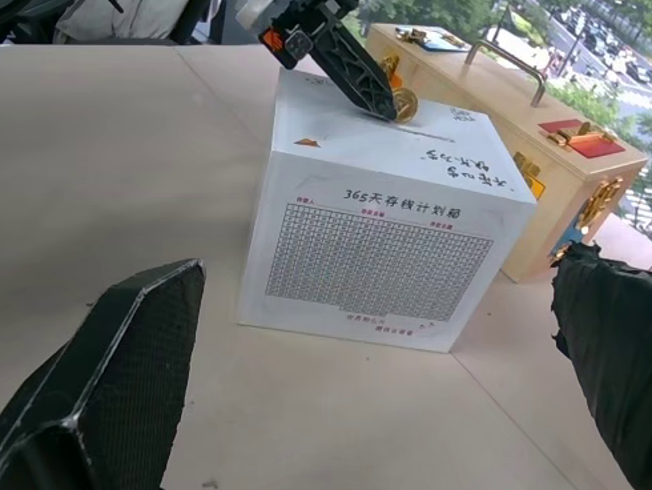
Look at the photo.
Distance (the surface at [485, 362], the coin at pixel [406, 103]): 20.2 centimeters
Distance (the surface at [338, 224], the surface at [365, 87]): 9.1 centimeters
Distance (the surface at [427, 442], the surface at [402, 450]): 2.0 centimeters
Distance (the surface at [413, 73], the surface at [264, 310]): 29.2 centimeters
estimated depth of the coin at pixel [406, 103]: 35.7 centimeters
